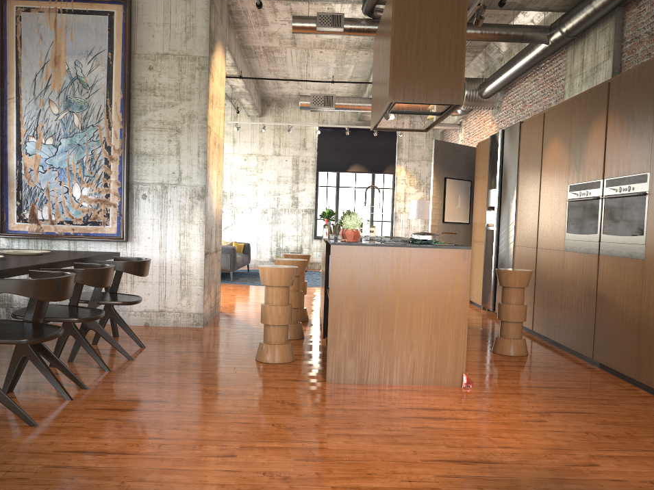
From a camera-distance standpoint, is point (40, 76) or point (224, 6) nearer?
point (40, 76)

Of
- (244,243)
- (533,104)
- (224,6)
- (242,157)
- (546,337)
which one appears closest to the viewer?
(546,337)

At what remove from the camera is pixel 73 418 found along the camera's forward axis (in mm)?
4199

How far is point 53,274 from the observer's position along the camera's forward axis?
4599 millimetres

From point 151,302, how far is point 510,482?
224 inches

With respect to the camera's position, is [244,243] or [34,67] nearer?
[34,67]

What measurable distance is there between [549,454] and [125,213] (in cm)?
587

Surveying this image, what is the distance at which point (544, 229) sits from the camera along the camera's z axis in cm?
794

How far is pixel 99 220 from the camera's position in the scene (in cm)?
783

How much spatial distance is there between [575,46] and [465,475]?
7.69 m

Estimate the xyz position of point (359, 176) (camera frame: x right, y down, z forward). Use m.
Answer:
(1.04, -2.17, 19.21)

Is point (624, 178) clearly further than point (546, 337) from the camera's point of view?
No

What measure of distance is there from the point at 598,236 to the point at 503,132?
376 centimetres

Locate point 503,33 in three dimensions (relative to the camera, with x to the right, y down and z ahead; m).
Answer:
(2.62, -3.13, 9.09)

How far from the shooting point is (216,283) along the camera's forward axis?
8.98 m

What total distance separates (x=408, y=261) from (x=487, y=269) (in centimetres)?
542

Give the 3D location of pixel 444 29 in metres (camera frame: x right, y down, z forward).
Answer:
(1.03, -1.88, 5.37)

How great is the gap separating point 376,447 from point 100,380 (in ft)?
8.75

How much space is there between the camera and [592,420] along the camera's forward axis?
15.0ft

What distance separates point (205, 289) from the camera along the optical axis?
811 centimetres

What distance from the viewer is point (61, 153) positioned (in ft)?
25.5

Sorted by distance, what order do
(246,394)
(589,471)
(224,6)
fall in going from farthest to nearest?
(224,6), (246,394), (589,471)

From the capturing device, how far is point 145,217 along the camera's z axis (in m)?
7.90
